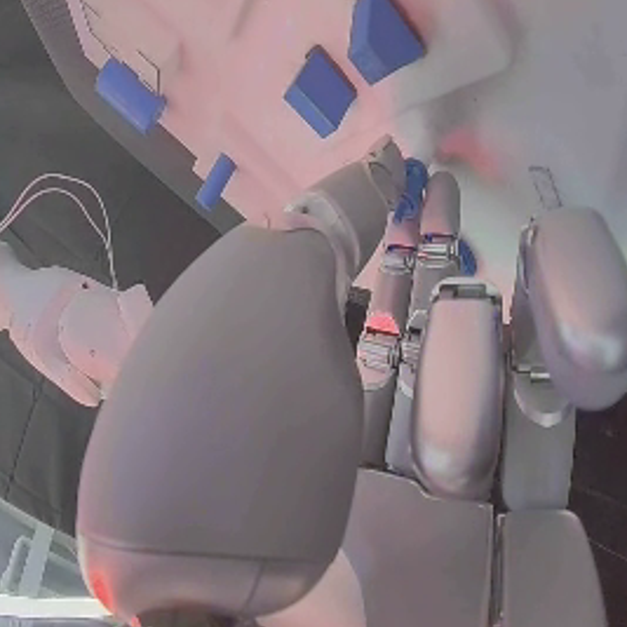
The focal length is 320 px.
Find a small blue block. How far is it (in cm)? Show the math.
Location: (383, 43)
Edge pixels: (355, 3), (398, 68)
Span in pixels = sqrt((398 - 355)^2 + (68 - 3)^2) = 78 px
Physical span: about 2.0 cm
Distance = focal length * physical span / span in pixels = 320 * 2.0 / 78 = 8.2 cm
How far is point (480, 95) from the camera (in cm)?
9.1
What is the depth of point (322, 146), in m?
0.169
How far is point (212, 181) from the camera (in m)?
0.229
